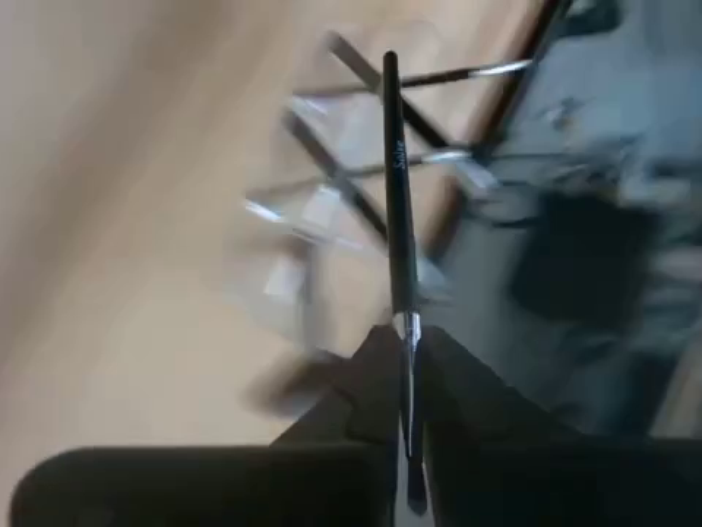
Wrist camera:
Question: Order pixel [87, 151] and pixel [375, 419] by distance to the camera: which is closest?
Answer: That's pixel [375, 419].

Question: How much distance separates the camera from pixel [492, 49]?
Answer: Around 403 millimeters.

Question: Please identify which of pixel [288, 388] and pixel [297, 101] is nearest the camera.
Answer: Pixel [297, 101] is the nearer one.

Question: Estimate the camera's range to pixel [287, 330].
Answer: Maybe 324 millimeters.

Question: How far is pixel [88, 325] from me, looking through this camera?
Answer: I'd say 237 millimeters.

